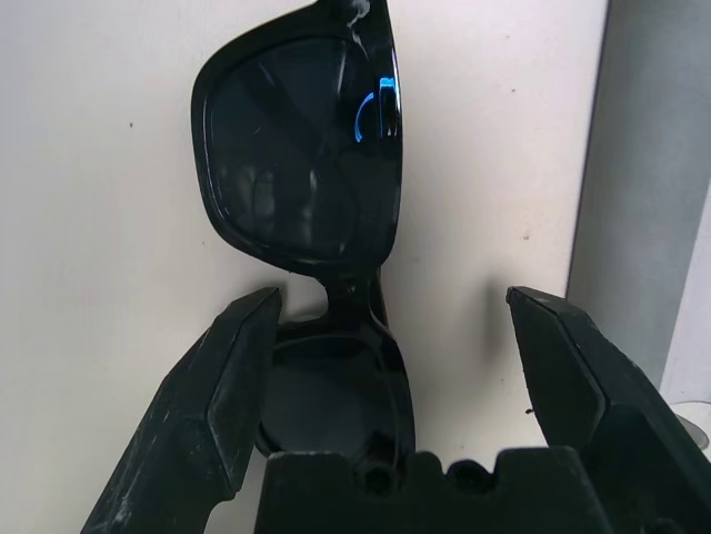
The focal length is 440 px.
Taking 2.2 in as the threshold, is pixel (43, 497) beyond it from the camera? yes
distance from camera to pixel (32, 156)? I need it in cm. 10.8
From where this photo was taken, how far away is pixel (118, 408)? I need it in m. 0.134
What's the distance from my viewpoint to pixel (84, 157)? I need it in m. 0.110
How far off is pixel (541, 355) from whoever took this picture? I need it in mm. 102
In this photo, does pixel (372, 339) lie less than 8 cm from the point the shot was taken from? no
